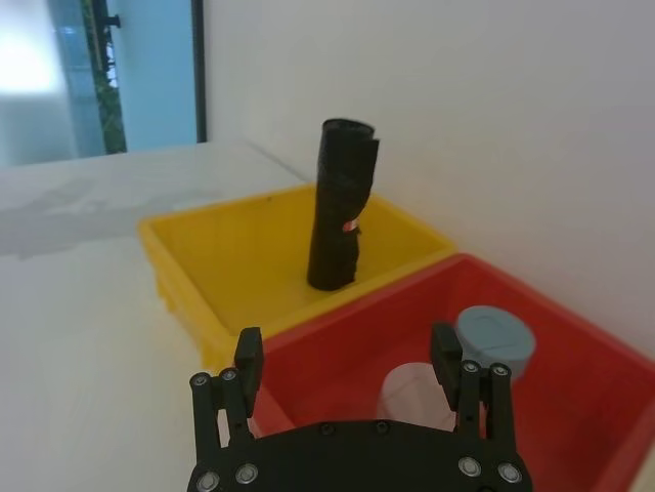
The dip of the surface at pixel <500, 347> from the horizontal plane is 2 deg.
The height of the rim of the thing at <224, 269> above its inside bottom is 7 cm.
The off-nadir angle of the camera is 57 deg.
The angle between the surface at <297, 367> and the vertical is 2 deg.
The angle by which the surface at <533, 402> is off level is 2 deg.
